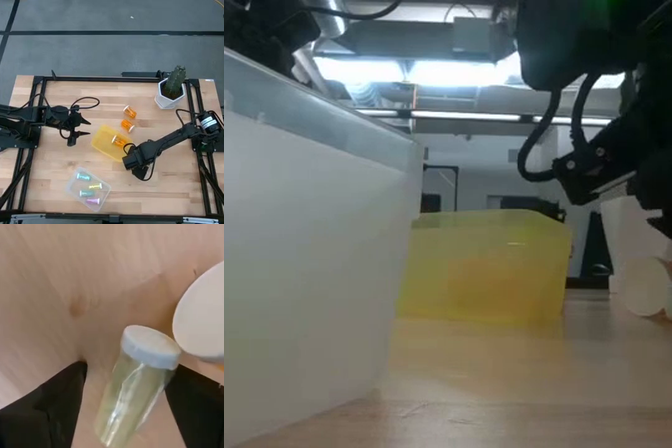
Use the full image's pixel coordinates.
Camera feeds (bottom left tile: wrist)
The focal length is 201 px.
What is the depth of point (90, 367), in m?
0.100
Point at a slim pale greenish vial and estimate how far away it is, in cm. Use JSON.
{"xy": [136, 382], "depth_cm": 9.0}
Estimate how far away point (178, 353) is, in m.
0.086
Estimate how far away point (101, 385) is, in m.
0.105
